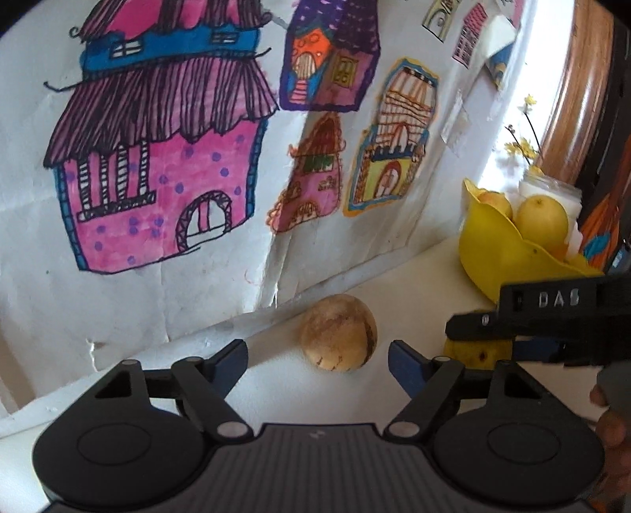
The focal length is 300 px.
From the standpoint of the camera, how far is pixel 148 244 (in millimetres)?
90

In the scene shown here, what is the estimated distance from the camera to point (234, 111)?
8.5cm

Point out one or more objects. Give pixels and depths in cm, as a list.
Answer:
- yellow fruit (479,352): 16.5 cm
- white tabletop (414,284): 27.9 cm

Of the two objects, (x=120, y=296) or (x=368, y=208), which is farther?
(x=368, y=208)

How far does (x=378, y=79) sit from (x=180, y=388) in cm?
15.6

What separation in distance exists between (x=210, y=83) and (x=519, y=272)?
0.286 m

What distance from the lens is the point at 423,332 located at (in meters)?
0.228

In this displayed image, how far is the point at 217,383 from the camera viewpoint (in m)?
0.099

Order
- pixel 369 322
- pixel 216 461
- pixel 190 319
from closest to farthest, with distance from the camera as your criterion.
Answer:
1. pixel 216 461
2. pixel 190 319
3. pixel 369 322

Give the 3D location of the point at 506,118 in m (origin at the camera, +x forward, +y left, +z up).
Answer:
(0.282, -0.246, 0.203)

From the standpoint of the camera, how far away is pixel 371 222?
0.197m

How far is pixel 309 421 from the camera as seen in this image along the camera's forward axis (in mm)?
144

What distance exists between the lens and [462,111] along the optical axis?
221mm

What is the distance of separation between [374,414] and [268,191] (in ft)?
0.442

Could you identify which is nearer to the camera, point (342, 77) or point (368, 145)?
point (342, 77)

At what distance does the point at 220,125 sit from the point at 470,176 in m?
0.338

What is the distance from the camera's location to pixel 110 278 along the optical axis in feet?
0.275

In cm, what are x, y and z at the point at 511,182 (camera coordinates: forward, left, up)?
(33.1, -27.2, 12.9)
